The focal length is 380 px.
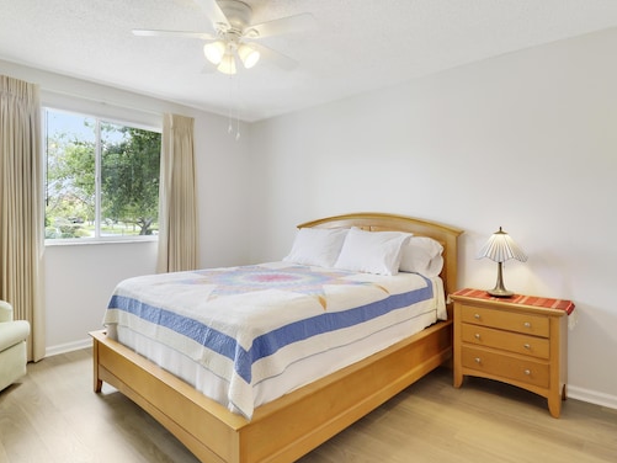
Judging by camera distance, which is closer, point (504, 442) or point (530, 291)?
point (504, 442)

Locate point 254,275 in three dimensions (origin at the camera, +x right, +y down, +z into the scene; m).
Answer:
(-0.44, 0.35, 2.98)

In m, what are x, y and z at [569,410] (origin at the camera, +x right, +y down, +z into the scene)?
(1.71, 1.17, 2.57)

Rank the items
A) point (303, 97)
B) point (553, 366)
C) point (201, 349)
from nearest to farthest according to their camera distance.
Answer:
1. point (201, 349)
2. point (553, 366)
3. point (303, 97)

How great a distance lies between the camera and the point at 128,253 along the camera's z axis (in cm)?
390

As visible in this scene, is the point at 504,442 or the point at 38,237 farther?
the point at 38,237

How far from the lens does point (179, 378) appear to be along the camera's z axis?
2.01 metres

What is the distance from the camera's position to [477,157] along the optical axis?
3.18m

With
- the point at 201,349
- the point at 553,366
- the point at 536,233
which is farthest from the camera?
the point at 536,233

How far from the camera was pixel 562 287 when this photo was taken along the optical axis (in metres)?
2.80

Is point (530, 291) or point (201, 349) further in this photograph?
point (530, 291)

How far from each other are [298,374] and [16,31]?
3.01 m

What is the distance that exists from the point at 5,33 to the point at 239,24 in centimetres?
179

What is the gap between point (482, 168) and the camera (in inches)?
124

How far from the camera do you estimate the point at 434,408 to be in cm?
256

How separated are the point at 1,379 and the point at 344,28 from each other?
133 inches

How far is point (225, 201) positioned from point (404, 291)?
2.86 metres

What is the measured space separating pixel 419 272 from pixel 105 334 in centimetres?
245

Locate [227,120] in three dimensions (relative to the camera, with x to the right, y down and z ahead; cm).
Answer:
(-107, -146, 482)

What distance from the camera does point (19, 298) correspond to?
3.08 m

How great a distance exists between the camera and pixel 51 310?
3349 millimetres

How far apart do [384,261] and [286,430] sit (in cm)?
163

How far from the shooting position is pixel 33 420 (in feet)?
7.39
